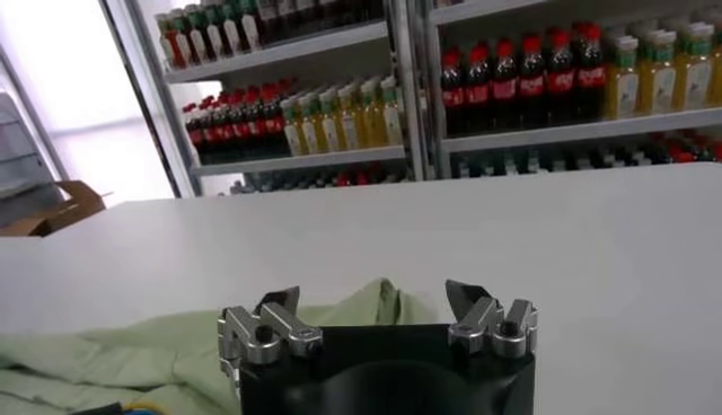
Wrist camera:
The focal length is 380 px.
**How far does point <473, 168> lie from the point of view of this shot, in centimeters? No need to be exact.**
132 centimeters.

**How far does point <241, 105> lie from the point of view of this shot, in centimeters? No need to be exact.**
134 centimeters.

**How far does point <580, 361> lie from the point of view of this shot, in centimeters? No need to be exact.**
27 centimeters.

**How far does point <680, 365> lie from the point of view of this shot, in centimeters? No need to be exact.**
25 centimeters.

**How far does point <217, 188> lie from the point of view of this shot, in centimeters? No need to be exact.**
235 centimeters.

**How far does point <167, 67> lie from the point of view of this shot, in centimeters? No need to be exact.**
141 centimeters.

